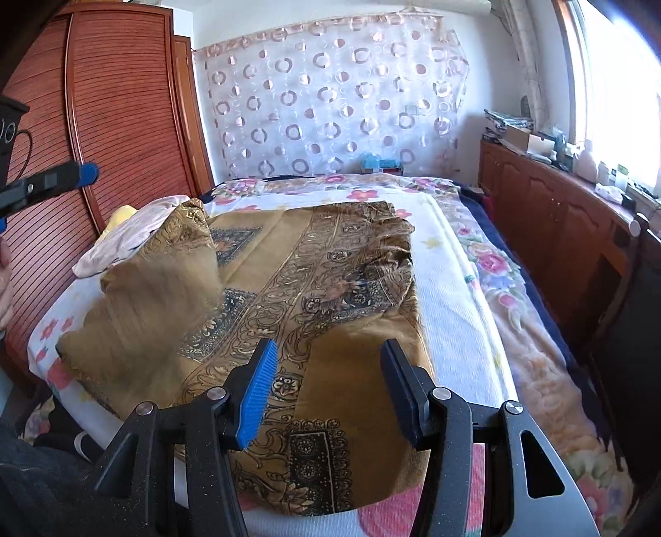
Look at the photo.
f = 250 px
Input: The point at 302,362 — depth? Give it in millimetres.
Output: 143 millimetres
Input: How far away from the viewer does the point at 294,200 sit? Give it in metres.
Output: 0.396 metres
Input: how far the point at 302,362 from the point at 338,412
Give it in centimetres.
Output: 4.0 centimetres
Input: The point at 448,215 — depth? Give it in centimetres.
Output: 91.0 centimetres
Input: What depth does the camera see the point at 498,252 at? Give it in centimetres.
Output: 69.0 centimetres
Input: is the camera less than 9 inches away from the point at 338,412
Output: Yes
